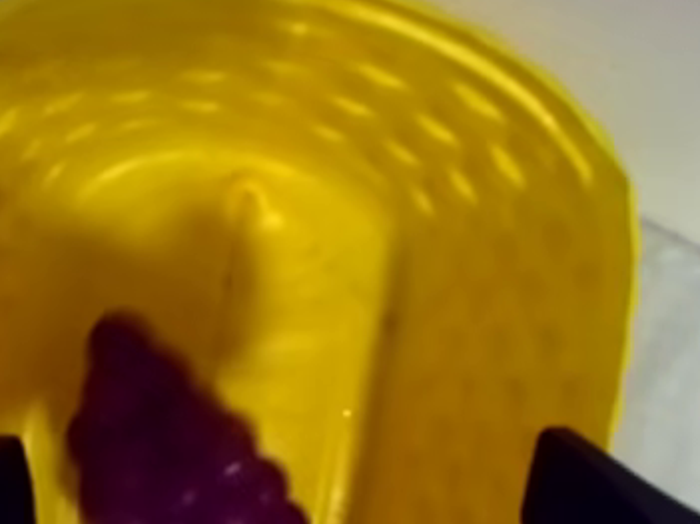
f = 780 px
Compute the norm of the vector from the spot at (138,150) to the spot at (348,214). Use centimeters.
8.1 centimetres
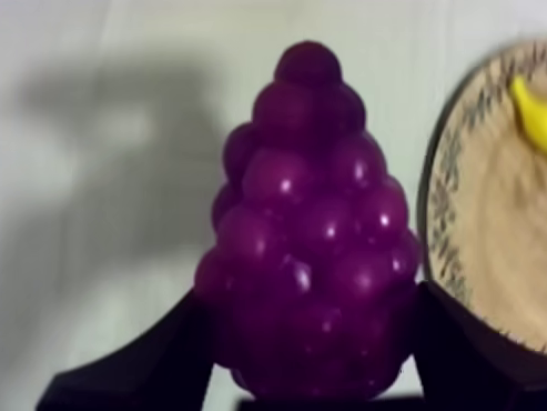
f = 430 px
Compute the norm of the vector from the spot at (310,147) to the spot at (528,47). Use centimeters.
32.3 centimetres
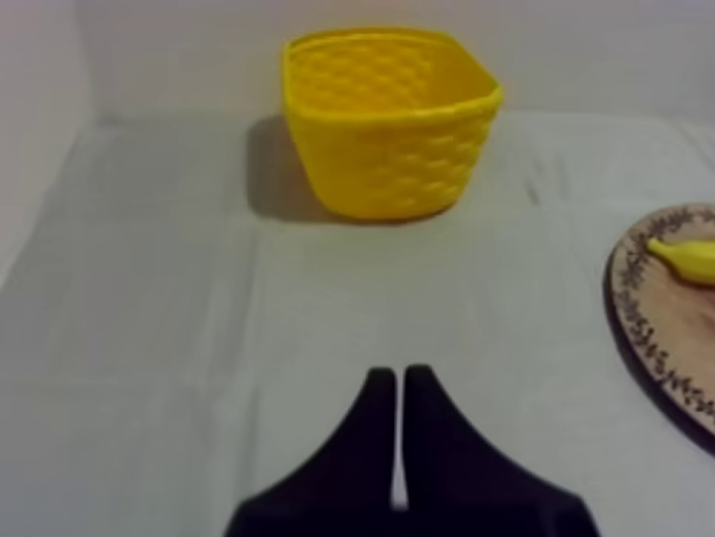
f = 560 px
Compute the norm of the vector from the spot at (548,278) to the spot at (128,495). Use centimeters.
36.0 centimetres
